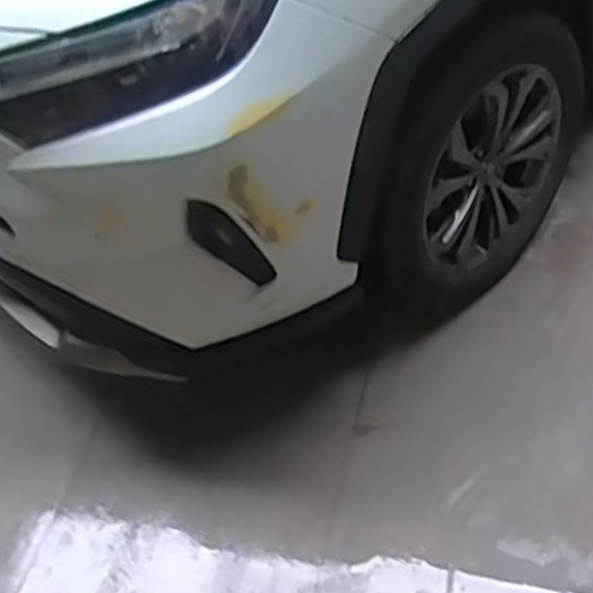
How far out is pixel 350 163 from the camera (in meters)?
1.271

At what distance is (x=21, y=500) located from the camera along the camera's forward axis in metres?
1.773

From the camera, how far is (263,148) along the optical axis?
3.830ft

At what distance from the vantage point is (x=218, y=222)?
49.18 inches

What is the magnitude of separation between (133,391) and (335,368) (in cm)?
40.6

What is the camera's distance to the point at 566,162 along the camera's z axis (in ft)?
5.843

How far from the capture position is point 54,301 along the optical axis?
142.9 centimetres

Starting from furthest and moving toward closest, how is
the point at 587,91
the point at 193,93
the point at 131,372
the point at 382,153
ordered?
1. the point at 587,91
2. the point at 131,372
3. the point at 382,153
4. the point at 193,93

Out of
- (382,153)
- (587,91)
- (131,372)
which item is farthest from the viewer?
(587,91)

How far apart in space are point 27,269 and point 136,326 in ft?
0.670

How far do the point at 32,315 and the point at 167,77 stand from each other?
0.627m

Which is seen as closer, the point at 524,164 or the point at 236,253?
the point at 236,253

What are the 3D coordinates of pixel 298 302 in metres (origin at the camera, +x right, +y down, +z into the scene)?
(0.005, 0.009, 1.425)

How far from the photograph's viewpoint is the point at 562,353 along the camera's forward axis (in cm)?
162.7

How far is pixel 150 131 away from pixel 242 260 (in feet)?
0.893

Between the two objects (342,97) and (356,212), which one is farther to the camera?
(356,212)

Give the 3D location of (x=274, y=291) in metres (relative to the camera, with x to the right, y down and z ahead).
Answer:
(-0.036, -0.009, 1.379)

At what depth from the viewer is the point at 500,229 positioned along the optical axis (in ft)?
5.579

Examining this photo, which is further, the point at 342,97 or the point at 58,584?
the point at 58,584

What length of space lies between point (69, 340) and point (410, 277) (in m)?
0.656

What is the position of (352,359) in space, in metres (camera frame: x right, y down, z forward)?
(0.115, 0.125, 1.572)

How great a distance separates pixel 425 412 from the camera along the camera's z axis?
1.591 metres

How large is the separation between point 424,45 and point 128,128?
0.479 m
